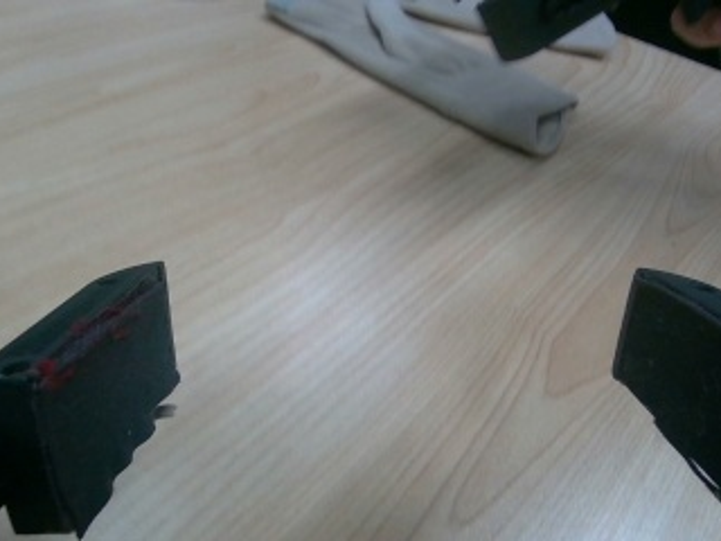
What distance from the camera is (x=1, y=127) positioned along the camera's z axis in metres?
0.243

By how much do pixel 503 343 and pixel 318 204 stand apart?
10.4 centimetres

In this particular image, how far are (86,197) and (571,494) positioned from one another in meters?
0.222

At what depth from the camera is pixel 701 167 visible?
0.290m

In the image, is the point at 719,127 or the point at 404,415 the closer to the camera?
the point at 404,415

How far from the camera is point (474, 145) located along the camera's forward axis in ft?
0.918

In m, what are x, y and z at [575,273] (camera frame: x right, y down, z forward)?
(0.094, 0.002, 0.217)

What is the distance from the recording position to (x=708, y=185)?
278 mm

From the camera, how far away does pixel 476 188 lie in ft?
0.827

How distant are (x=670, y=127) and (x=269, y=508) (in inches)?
13.11

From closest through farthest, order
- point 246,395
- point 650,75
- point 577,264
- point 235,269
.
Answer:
point 246,395, point 235,269, point 577,264, point 650,75

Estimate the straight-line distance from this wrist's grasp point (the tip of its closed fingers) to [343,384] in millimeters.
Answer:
63

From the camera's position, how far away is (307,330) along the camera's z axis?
0.590 ft

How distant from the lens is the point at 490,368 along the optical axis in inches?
7.00

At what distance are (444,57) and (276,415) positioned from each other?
0.907ft

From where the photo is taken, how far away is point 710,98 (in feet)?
1.171

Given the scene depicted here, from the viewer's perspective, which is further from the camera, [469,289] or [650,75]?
[650,75]

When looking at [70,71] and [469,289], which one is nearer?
[469,289]

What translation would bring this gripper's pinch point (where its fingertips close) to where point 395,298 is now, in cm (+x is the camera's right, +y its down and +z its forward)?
(0.7, 0.4, 8.1)

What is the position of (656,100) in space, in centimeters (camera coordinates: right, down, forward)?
(20.8, -12.0, 34.6)

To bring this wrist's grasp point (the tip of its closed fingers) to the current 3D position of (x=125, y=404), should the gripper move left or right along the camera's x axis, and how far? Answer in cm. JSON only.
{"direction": "left", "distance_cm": 4.3}

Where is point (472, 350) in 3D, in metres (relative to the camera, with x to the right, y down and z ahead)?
(0.041, 0.030, 0.182)

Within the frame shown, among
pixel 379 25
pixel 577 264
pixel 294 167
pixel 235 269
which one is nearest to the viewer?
pixel 235 269

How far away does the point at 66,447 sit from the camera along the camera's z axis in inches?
2.41

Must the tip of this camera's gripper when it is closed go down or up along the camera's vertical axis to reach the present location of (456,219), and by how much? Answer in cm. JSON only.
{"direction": "up", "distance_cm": 3.1}

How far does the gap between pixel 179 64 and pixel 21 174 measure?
0.131m
